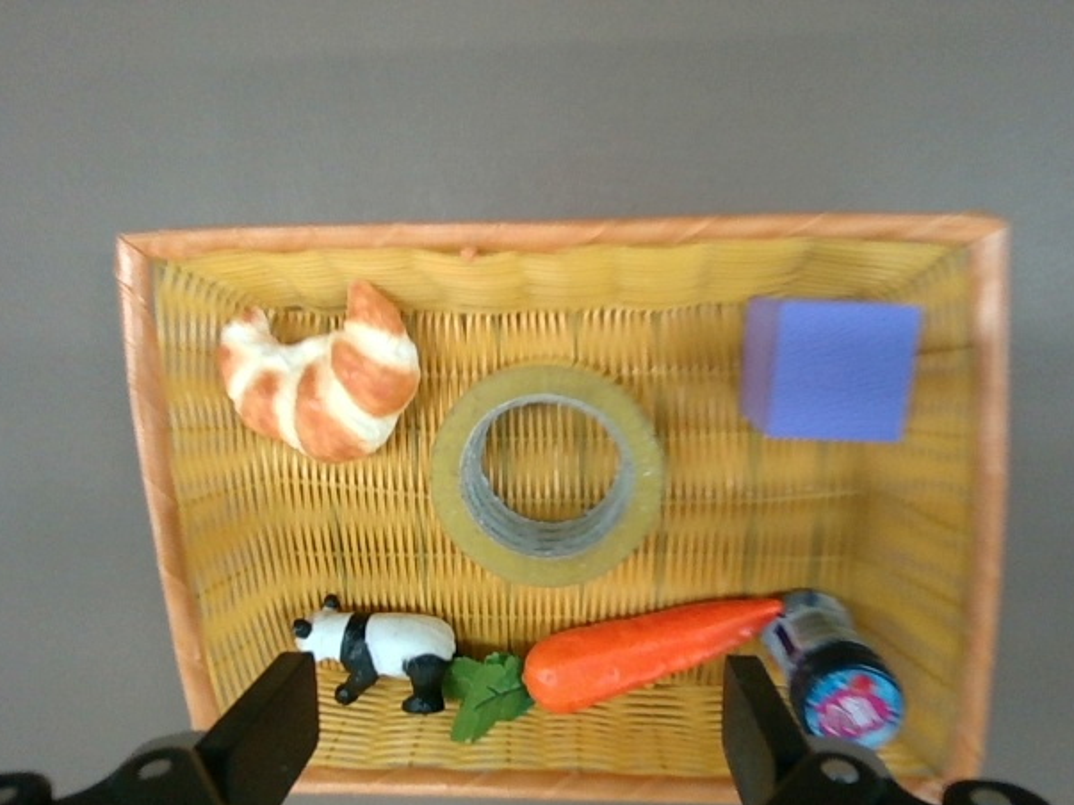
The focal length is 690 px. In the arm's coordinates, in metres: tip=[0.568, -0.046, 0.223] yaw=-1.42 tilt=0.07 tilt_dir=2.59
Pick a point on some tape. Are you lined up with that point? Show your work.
Tape: at (528, 551)
Spot straight below the gripper: (563, 490)
Gap right in the picture ≈ -0.015 m
Gap up in the picture ≈ -0.022 m
Picture right, in the arm's axes = (cos(yaw), sin(yaw)) = (cos(-1.42), sin(-1.42)) = (0.150, -0.989)
Picture up, in the arm's axes = (-sin(yaw), cos(yaw)) = (0.989, 0.150)
Move = gap right × picture right + gap up × picture up = -0.015 × (0.150, -0.989) + (-0.022) × (0.989, 0.150) = (-0.024, 0.012) m
Goal = tip + move = (0.568, -0.046) + (-0.024, 0.012) = (0.544, -0.034) m
Length of the move = √((-0.024)² + 0.012²) = 0.027 m
Lined up (within 0.02 m)? 0.027 ≥ 0.02, so no
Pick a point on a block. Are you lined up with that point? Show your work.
Block: at (829, 364)
Spot straight below the gripper: (563, 490)
Gap right in the picture ≈ 0.121 m
Gap up in the picture ≈ 0.070 m
Picture right, in the arm's axes = (cos(yaw), sin(yaw)) = (cos(-1.42), sin(-1.42)) = (0.150, -0.989)
Picture up, in the arm's axes = (-sin(yaw), cos(yaw)) = (0.989, 0.150)
Move = gap right × picture right + gap up × picture up = 0.121 × (0.150, -0.989) + 0.070 × (0.989, 0.150) = (0.087, -0.109) m
Goal = tip + move = (0.568, -0.046) + (0.087, -0.109) = (0.655, -0.155) m
Length of the move = √(0.087² + (-0.109)²) = 0.139 m
Lined up (within 0.02 m)? 0.139 ≥ 0.02, so no
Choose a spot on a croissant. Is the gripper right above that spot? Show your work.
Croissant: at (330, 392)
Spot straight below the gripper: (563, 490)
Gap right in the picture ≈ -0.107 m
Gap up in the picture ≈ 0.060 m
Picture right, in the arm's axes = (cos(yaw), sin(yaw)) = (cos(-1.42), sin(-1.42)) = (0.150, -0.989)
Picture up, in the arm's axes = (-sin(yaw), cos(yaw)) = (0.989, 0.150)
Move = gap right × picture right + gap up × picture up = -0.107 × (0.150, -0.989) + 0.060 × (0.989, 0.150) = (0.043, 0.115) m
Goal = tip + move = (0.568, -0.046) + (0.043, 0.115) = (0.611, 0.069) m
Length of the move = √(0.043² + 0.115²) = 0.123 m
Lined up (within 0.02 m)? 0.123 ≥ 0.02, so no
